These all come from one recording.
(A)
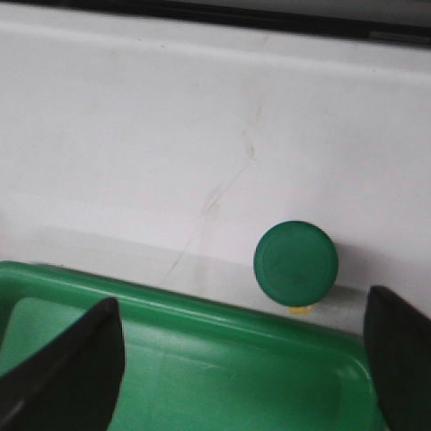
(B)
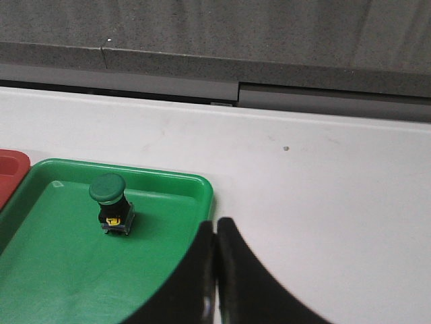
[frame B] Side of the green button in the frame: left.
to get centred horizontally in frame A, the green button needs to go left.
